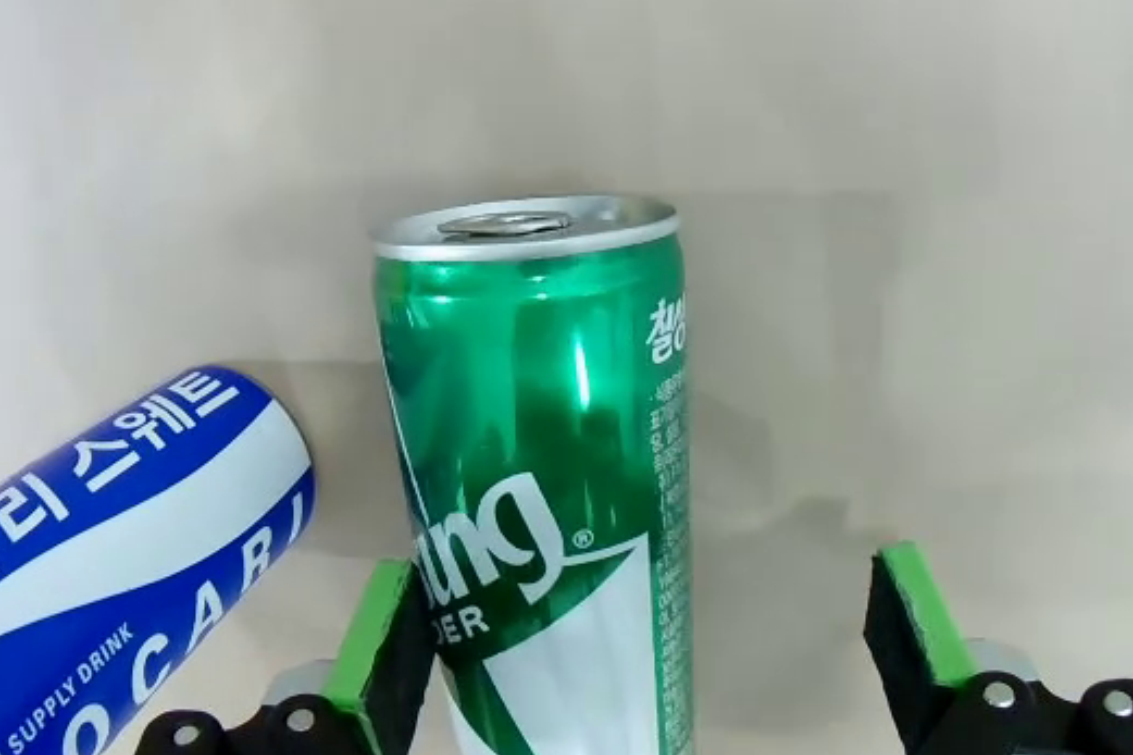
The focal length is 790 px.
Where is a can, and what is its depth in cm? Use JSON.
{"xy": [531, 316], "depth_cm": 10.3}
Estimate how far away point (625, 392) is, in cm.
11.0
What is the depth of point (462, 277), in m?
0.10
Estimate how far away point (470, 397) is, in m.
0.11
